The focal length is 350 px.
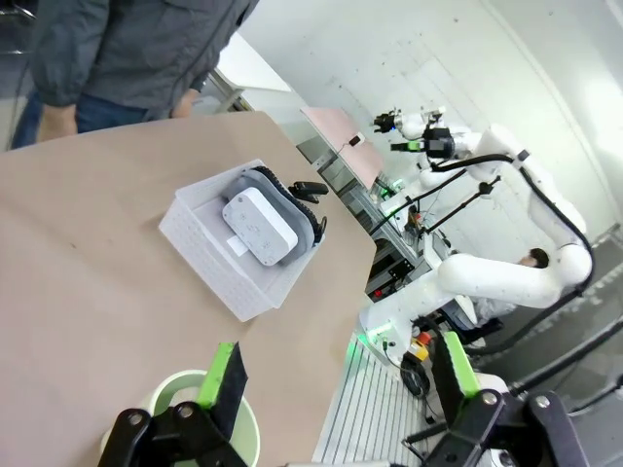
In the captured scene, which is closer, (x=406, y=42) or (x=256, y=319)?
(x=256, y=319)

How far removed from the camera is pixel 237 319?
507 millimetres

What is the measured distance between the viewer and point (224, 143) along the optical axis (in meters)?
0.776

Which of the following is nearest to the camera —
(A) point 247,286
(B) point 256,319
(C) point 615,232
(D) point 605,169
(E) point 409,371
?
(A) point 247,286

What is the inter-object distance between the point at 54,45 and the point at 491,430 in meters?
0.570

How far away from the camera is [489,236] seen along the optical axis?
3284 mm

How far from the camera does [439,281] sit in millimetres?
938

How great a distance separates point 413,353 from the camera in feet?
3.567

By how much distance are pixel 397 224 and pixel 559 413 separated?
2001 millimetres

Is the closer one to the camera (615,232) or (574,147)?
(574,147)

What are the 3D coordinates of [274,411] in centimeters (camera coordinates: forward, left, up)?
(45.2, 5.3, -24.1)

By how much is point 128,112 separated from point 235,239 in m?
0.317

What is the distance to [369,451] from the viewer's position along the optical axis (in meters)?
0.730

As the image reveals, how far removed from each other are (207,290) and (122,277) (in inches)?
5.33

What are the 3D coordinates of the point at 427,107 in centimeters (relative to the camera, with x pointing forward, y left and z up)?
(294.7, -105.6, 119.6)

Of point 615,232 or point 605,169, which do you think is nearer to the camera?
point 605,169

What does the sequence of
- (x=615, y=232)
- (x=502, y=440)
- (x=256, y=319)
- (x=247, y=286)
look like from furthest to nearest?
(x=615, y=232) → (x=256, y=319) → (x=247, y=286) → (x=502, y=440)

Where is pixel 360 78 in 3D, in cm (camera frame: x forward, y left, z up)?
(303.2, -45.4, 149.2)

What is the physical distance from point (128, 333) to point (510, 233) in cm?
361.9

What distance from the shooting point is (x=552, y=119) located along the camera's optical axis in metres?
2.525

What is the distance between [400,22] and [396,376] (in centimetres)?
295.3

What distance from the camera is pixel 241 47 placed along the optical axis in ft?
4.529

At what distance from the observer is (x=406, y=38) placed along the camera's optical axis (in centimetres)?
274.7
